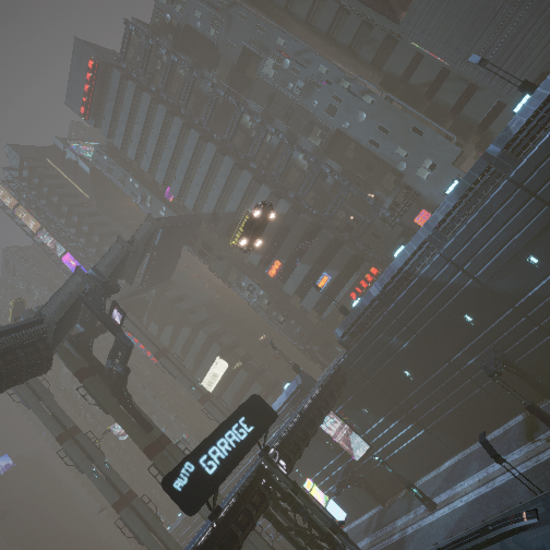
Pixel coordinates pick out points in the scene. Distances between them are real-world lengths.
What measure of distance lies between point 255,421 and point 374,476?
19.8m

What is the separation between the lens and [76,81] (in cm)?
5287

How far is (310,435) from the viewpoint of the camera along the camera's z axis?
23.5m

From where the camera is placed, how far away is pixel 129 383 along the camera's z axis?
73.4m

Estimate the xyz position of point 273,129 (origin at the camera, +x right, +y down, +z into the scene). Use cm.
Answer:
(-18, -1614, 4051)

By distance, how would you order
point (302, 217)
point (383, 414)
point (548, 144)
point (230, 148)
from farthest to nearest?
point (230, 148) > point (302, 217) > point (383, 414) > point (548, 144)

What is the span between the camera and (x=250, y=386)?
179ft

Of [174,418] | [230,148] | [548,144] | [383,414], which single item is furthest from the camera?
[174,418]

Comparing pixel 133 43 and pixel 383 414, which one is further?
pixel 133 43

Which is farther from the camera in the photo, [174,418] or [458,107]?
[174,418]

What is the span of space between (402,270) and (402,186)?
45.0ft

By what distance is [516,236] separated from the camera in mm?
22742

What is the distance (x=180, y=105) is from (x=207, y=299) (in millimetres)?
30194

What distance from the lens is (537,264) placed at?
22.6 meters

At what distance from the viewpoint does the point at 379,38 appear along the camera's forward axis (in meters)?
36.8

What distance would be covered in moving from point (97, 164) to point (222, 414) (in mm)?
43460

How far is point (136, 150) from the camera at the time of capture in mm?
50316

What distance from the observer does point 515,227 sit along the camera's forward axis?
74.3 ft

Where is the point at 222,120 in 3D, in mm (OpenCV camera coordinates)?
(-6960, -20092, 47655)

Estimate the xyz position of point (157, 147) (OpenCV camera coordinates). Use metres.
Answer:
(-15.86, -16.97, 48.70)

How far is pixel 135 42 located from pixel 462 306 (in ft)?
173

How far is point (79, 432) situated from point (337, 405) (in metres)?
27.1

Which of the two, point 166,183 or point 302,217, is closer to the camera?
point 302,217
